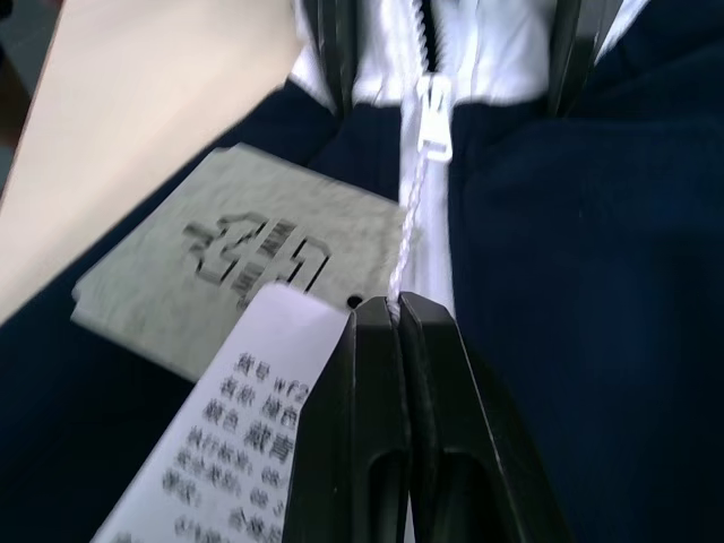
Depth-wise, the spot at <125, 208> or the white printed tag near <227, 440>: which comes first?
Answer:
white printed tag near <227, 440>
